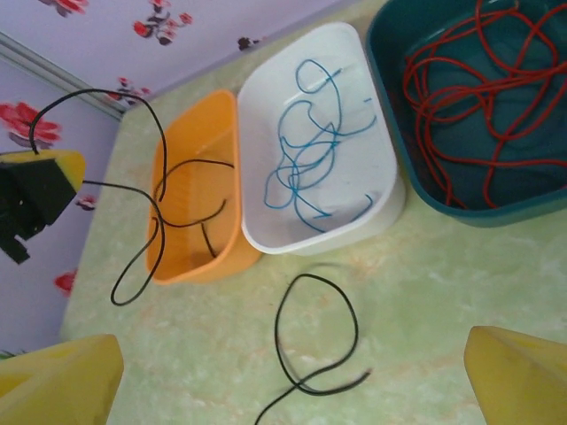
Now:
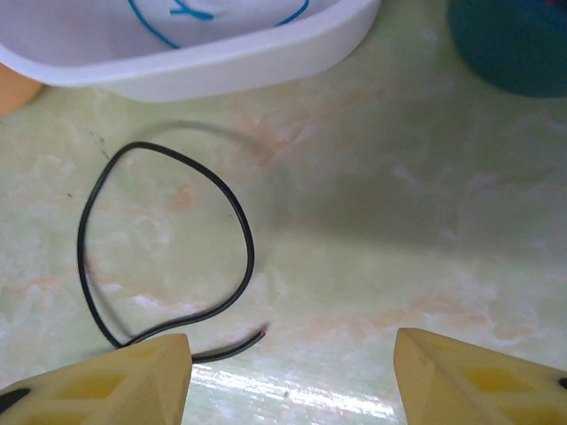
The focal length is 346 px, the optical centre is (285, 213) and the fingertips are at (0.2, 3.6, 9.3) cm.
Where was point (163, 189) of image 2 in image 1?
[314, 297]
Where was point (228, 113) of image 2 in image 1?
[343, 256]
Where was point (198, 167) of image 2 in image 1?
[331, 283]
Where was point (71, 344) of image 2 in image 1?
[270, 385]
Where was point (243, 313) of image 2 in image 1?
[357, 362]
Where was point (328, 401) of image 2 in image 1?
[412, 419]
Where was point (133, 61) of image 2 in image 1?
[305, 240]
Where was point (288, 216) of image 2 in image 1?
[376, 306]
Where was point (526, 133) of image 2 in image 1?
[499, 246]
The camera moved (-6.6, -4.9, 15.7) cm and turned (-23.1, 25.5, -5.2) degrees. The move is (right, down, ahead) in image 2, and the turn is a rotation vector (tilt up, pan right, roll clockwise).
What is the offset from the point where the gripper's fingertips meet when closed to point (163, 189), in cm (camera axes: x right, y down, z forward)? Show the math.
In image 1: (314, 297)
Lens distortion: small
Without the rotation = (314, 297) rotated by (23.1, -25.5, 5.2) degrees = (151, 149)
Parallax in y = 149 - 189 = -40 px
Pixels from centre = 149 - 213 = -64 px
Depth = (focal length * move down - pixels from centre * move ahead) / parallax = (346 * (-4.9) - (-64) * 15.7) / (-40) = (-1695.4 - (-1004.8)) / (-40) = -690.6 / (-40) = 17.3 cm
Right of the camera = (x - centre x) * depth / focal length = (163 - 285) * 17.3 / 346 = -6.1 cm
Down from the camera = (y - centre y) * depth / focal length = (189 - 213) * 17.3 / 346 = -1.2 cm
From the fingertips = (right, down, depth) - fingertips = (-6.1, -1.2, 17.3) - (0.2, 3.6, 9.3) = (-6.3, -4.8, 8.0) cm
Would the fingertips close on that exact spot? no
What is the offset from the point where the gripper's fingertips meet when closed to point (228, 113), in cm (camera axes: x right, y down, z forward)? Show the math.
In image 1: (343, 256)
Lens distortion: small
Without the rotation = (343, 256) rotated by (23.1, -25.5, 5.2) degrees = (186, 109)
Parallax in x = 186 - 228 = -42 px
Pixels from centre = 186 - 285 = -99 px
Depth = (focal length * move right - pixels from centre * move ahead) / parallax = (346 * (-6.6) - (-99) * 15.7) / (-42) = (-2283.6 - (-1554.3)) / (-42) = -729.3 / (-42) = 17.4 cm
Right of the camera = (x - centre x) * depth / focal length = (228 - 285) * 17.4 / 346 = -2.9 cm
Down from the camera = (y - centre y) * depth / focal length = (113 - 213) * 17.4 / 346 = -5.0 cm
From the fingertips = (right, down, depth) - fingertips = (-2.9, -5.0, 17.4) - (0.2, 3.6, 9.3) = (-3.1, -8.6, 8.1) cm
Would the fingertips close on that exact spot? no
